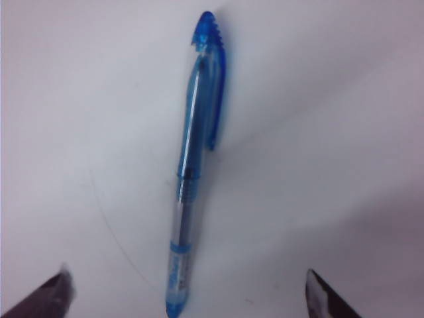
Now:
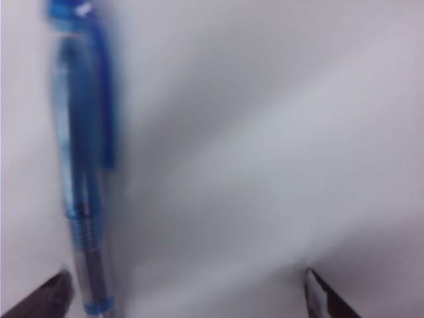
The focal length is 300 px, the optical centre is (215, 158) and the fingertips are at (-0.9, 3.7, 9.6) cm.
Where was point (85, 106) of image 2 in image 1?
[205, 102]
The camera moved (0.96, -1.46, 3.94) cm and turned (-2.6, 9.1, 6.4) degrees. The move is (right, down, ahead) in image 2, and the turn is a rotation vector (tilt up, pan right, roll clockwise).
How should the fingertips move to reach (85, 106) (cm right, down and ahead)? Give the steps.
Same point in image 1: (205, 102)
Lens distortion: small
Without the rotation = (205, 102) rotated by (2.6, -9.1, -6.4) degrees = (149, 91)
Parallax in x = 149 − 85 = 64 px
Pixels from centre = 149 − 215 = -66 px
Depth = (focal length × move right − pixels from centre × move ahead) / parallax = (300 × 0.96 − (-66) × 3.94) / 64 = (288 − (-260.04)) / 64 = 548.04 / 64 = 8.6 cm
Right of the camera = (x − centre x) × depth / focal length = (85 − 215) × 8.6 / 300 = -3.7 cm
Down from the camera = (y − centre y) × depth / focal length = (106 − 158) × 8.6 / 300 = -1.5 cm
Offset = (right, down, depth) − fingertips = (-3.7, -1.5, 8.6) − (-0.9, 3.7, 9.6) = (-2.8, -5.2, -1.0) cm
Would the fingertips close on that exact spot? no
